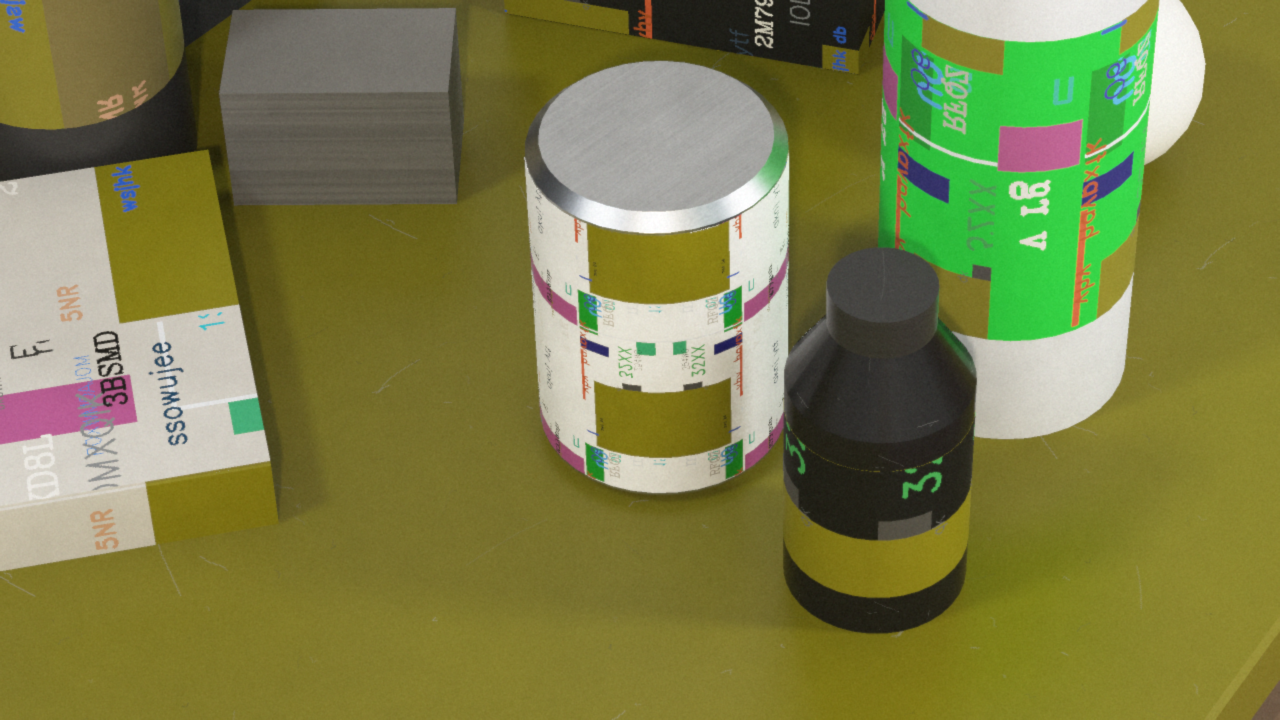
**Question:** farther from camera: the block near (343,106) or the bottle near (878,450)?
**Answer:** the block

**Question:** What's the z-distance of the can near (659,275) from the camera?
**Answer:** 0.983 metres

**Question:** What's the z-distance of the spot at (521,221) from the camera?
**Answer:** 1.138 metres

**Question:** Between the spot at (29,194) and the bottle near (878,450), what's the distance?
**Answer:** 0.310 metres

